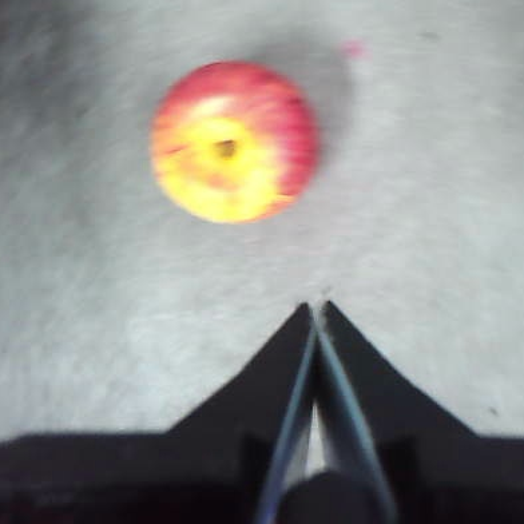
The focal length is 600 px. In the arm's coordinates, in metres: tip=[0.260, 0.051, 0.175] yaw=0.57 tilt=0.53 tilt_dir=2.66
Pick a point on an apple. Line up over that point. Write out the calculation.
Apple: pixel (234, 142)
Spot straight below the gripper: (413, 283)
Offset right in the picture ≈ -0.068 m
Offset up in the picture ≈ 0.063 m
Picture right, in the arm's axes = (cos(yaw), sin(yaw)) = (cos(0.57), sin(0.57)) = (0.842, 0.540)
Picture up, in the arm's axes = (-sin(yaw), cos(yaw)) = (-0.540, 0.842)
Move = offset right × picture right + offset up × picture up = -0.068 × (0.842, 0.540) + 0.063 × (-0.540, 0.842) = (-0.091, 0.016) m
Goal = tip + move = (0.260, 0.051) + (-0.091, 0.016) = (0.169, 0.067) m
Distance to move = √((-0.091)² + 0.016²) = 0.092 m
Already lined up (within 0.02 m)? 0.092 ≥ 0.02, so no
